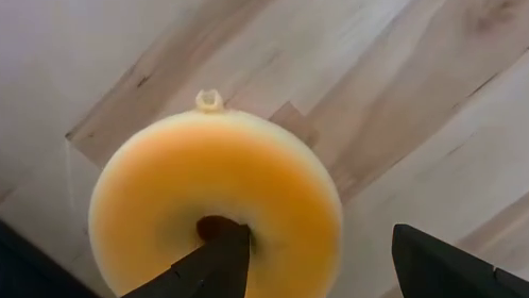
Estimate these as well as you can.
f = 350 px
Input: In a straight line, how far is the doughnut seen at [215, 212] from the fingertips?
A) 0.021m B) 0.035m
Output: B)
